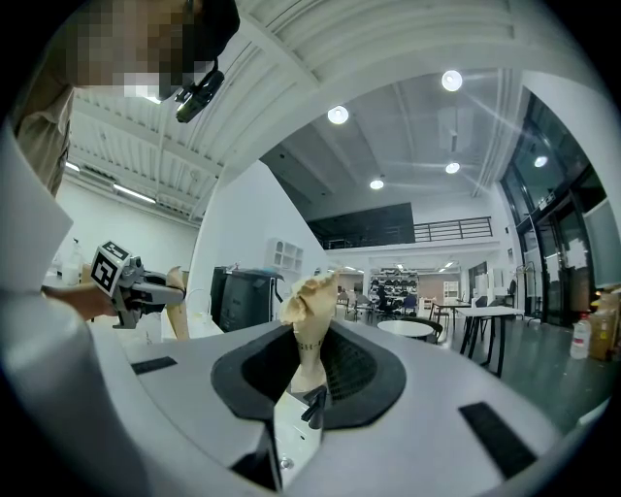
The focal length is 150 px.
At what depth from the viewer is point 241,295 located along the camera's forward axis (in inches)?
55.68

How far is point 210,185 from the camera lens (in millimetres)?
2232

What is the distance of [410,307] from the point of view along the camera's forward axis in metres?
4.514

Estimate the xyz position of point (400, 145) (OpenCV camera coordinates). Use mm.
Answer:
(3245, -3798, 4366)

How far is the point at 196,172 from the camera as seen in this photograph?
2.086 m

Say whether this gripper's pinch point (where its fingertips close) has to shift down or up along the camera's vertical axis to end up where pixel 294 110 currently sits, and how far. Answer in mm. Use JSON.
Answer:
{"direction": "up", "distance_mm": 1218}

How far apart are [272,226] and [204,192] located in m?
1.646

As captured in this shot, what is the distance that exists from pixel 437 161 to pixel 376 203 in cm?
322.8

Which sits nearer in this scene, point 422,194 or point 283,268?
point 283,268

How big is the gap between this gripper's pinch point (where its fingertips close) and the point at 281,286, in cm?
182.1

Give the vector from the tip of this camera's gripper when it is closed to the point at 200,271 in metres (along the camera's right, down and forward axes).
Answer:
(-1.256, 0.225, 1.281)

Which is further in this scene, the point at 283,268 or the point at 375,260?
the point at 375,260

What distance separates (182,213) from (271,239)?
10.986ft

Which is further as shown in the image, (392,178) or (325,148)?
(392,178)

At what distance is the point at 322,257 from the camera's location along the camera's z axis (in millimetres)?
5087

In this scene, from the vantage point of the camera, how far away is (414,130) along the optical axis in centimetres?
357.2

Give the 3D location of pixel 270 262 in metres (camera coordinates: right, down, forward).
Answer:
(-0.951, 0.354, 3.134)

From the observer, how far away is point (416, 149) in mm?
4207

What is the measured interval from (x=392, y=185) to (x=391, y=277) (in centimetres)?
423.9

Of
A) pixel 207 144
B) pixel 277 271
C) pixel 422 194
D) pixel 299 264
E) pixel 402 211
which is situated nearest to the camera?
pixel 207 144

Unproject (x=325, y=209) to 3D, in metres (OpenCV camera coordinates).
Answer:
(0.692, -2.147, 8.258)

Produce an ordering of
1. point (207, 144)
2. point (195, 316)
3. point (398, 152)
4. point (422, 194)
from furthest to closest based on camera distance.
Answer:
1. point (422, 194)
2. point (398, 152)
3. point (207, 144)
4. point (195, 316)

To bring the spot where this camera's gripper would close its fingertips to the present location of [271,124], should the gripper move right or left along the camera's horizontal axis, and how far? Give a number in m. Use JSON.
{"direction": "left", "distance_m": 0.394}

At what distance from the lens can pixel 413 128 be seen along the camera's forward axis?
3517 mm

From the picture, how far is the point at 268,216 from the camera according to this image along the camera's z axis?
129.19 inches

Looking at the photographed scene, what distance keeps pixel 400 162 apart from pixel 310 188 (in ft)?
15.150

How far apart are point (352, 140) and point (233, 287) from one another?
19.833ft
